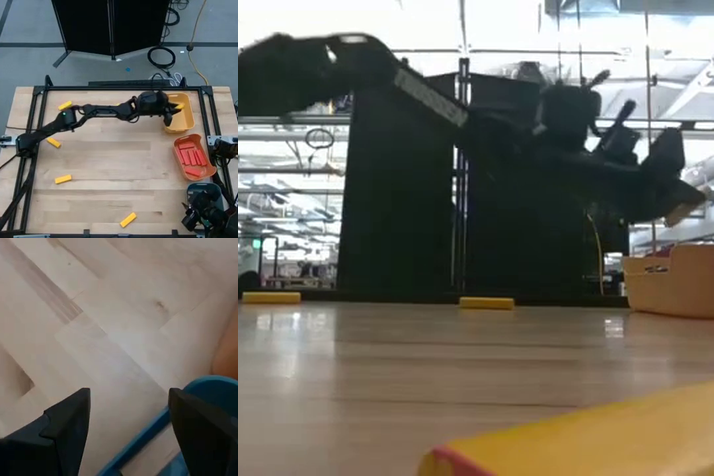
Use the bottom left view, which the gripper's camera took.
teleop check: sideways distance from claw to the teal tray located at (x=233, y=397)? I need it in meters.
right by 0.077 meters
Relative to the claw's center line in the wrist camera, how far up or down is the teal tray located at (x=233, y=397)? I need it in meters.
down by 0.023 meters
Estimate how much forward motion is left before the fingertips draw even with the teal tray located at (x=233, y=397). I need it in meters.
about 0.037 meters
